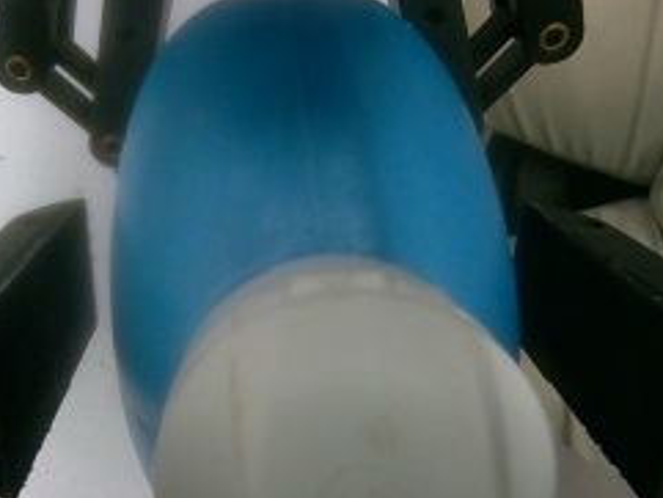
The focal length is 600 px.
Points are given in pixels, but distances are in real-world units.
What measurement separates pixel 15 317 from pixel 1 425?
0.016m

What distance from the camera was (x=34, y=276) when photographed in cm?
9.6

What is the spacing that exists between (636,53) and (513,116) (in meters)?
0.086

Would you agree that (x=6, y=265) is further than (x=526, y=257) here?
No

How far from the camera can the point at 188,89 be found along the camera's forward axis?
69mm

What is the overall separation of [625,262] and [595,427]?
0.029 meters

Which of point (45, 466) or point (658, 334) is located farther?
point (45, 466)

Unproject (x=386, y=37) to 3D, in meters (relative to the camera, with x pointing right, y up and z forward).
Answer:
(0.006, 0.023, 0.066)

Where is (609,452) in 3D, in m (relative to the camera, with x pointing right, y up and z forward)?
(0.045, -0.033, 0.107)

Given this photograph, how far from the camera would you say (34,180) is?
269mm

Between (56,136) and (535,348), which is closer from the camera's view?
(535,348)

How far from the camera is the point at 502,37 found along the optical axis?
0.093 meters

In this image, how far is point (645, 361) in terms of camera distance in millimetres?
98

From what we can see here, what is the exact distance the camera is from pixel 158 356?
0.057 metres

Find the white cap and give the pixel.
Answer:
[353, 419]

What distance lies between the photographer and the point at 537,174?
54.3 centimetres

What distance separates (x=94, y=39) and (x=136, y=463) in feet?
0.682

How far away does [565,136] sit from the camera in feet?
1.545
